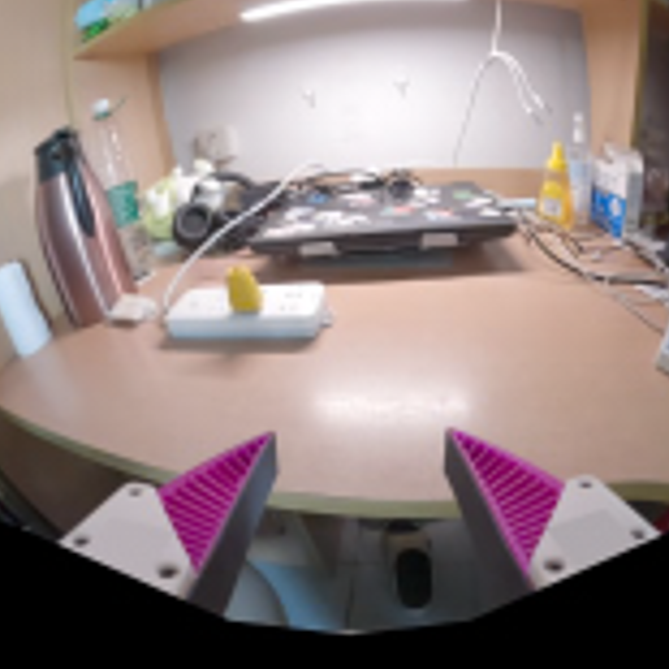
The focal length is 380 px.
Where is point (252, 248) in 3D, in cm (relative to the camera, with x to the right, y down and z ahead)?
(-11.0, -11.3, 48.5)

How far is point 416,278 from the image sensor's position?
0.47m

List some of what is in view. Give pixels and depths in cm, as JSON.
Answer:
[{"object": "yellow bottle", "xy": [558, 187], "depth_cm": 50.4}, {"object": "wooden desk", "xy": [429, 364], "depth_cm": 32.9}]

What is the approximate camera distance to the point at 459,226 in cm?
44.3

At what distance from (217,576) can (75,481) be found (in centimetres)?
109.8

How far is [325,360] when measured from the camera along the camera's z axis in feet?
1.17

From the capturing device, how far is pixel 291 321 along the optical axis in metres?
0.38

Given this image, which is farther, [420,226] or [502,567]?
[420,226]

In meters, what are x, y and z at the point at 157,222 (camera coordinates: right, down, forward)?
(-0.347, -0.209, 0.653)

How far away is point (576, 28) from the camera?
522 millimetres

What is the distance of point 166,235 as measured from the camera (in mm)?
680

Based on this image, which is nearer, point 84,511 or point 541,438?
point 541,438

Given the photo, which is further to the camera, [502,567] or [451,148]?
[451,148]

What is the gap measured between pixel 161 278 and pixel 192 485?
54.6 centimetres

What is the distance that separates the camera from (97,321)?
475 mm

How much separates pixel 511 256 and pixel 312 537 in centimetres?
62.9

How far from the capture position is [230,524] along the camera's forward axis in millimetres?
97

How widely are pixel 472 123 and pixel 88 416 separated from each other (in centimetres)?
91.7
